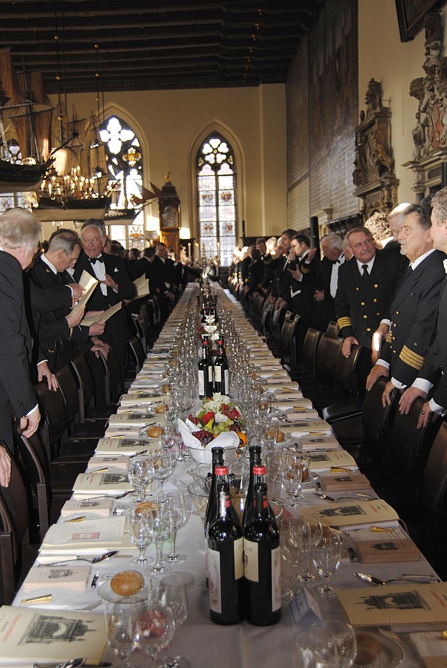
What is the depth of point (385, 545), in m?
1.864
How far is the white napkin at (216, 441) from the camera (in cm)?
237.3
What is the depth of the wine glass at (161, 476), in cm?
231.1
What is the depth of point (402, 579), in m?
1.689
